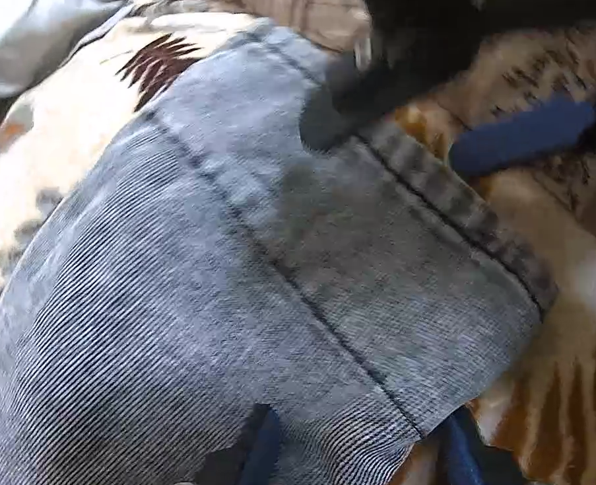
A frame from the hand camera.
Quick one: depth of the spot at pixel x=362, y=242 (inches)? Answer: It's about 5.2 in away.
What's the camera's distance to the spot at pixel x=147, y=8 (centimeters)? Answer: Estimated at 30.7 cm.
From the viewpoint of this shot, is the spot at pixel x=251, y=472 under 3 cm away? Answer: No.
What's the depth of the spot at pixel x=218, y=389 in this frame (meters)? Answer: I'd estimate 0.114 m.
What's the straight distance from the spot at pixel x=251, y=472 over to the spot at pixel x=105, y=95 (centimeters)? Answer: 25.1 cm
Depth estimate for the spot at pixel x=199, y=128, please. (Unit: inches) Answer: It's about 6.4 in away.
